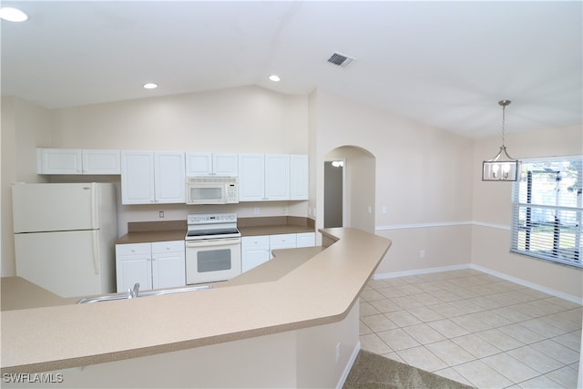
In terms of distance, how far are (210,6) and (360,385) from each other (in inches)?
125

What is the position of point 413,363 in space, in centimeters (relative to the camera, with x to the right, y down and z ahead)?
(110, 152, 243)

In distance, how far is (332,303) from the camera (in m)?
1.15

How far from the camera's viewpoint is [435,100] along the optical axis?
12.0ft

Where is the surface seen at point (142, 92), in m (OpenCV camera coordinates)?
(-2.07, -1.42, 3.74)

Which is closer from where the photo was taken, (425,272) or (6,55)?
(6,55)

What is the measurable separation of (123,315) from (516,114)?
4.73m

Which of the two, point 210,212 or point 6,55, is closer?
point 6,55

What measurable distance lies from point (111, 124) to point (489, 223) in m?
6.34

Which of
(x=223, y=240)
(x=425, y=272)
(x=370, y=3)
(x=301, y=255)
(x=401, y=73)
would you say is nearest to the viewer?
(x=370, y=3)

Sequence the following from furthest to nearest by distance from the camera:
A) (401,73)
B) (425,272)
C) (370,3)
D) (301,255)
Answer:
(425,272) → (401,73) → (301,255) → (370,3)

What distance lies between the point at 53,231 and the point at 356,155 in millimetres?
4497

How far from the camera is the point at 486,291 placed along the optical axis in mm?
3998

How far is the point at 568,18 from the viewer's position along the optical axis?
1938mm

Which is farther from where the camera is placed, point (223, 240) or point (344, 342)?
point (223, 240)

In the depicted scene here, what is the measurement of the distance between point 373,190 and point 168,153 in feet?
10.5

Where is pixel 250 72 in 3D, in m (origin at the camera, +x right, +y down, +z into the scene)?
(-0.56, -1.68, 3.70)

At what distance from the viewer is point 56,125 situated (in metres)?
3.71

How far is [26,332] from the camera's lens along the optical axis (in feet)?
2.99

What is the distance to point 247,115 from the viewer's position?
448cm

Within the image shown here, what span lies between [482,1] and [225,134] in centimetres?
350

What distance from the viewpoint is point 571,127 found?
11.8 feet

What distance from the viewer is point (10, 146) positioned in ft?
9.92
